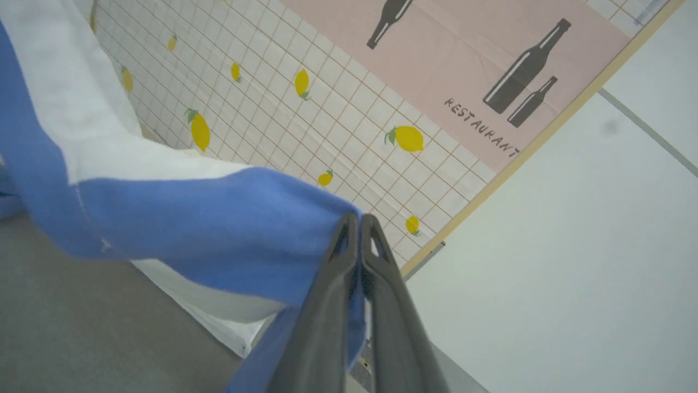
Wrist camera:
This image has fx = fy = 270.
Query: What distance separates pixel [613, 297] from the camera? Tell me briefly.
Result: Approximately 659 millimeters.
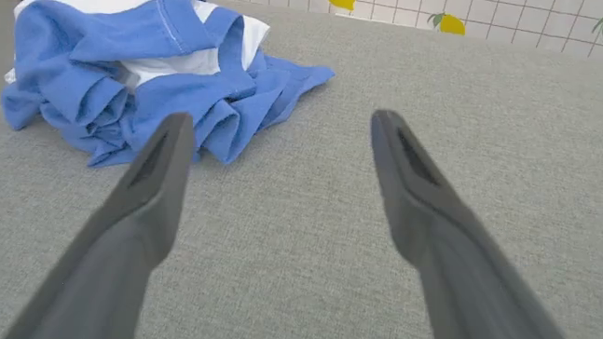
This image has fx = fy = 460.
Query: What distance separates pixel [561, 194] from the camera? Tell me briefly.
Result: Approximately 299 millimeters.
